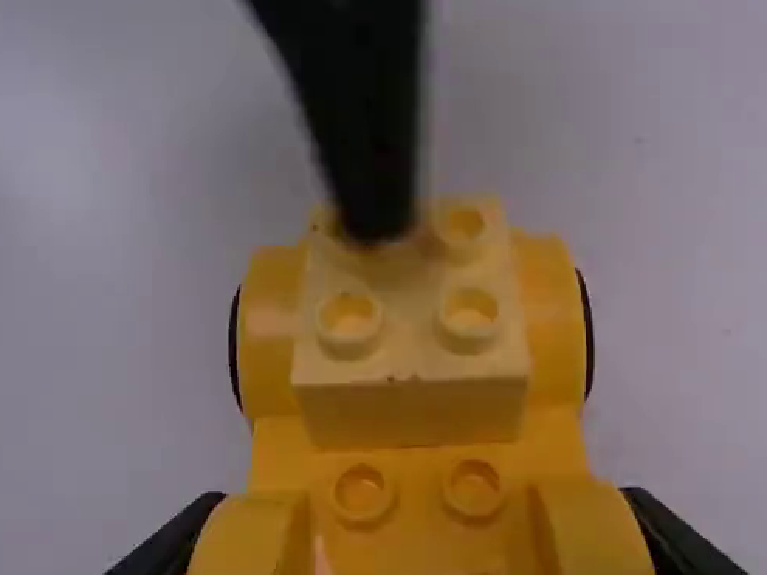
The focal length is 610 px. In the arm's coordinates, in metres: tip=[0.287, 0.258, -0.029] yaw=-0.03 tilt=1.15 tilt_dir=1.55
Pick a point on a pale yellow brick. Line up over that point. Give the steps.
Pale yellow brick: at (411, 409)
Spot straight below the gripper: (430, 526)
Gap right in the image ≈ -0.002 m
Gap up in the image ≈ 0.007 m
Image right, in the arm's axes = (cos(yaw), sin(yaw)) = (cos(-0.03), sin(-0.03)) = (1.000, -0.030)
Image up, in the arm's axes = (-sin(yaw), cos(yaw)) = (0.030, 1.000)
Move = gap right × image right + gap up × image up = -0.002 × (1.000, -0.030) + 0.007 × (0.030, 1.000) = (-0.002, 0.007) m
Target = tip + move = (0.287, 0.258) + (-0.002, 0.007) = (0.285, 0.265) m
Distance to move = √((-0.002)² + 0.007²) = 0.007 m
Already lined up (within 0.02 m)? 0.007 < 0.02, so yes
